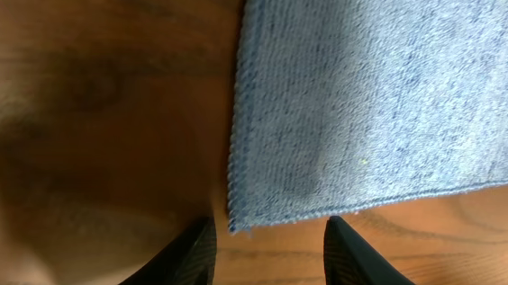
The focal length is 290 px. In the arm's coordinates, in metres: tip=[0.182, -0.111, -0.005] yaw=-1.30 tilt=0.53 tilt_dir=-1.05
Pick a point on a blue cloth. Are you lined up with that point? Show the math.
Blue cloth: at (394, 90)
Spot straight below the gripper: (252, 217)
Gap right in the image: about 0.063 m
Gap up in the image: about 0.040 m
Image right, in the arm's axes = (cos(yaw), sin(yaw)) = (cos(-1.30), sin(-1.30)) = (0.267, -0.964)
Image up, in the arm's axes = (-sin(yaw), cos(yaw)) = (0.964, 0.267)
Move = gap right * image right + gap up * image up = 0.063 * (0.267, -0.964) + 0.040 * (0.964, 0.267) = (0.055, -0.050) m
New position = tip + move = (0.182, -0.111) + (0.055, -0.050) = (0.237, -0.161) m
Length of the move = sqrt(0.055^2 + (-0.050)^2) = 0.074 m
Lined up (within 0.02 m)? 0.074 >= 0.02, so no
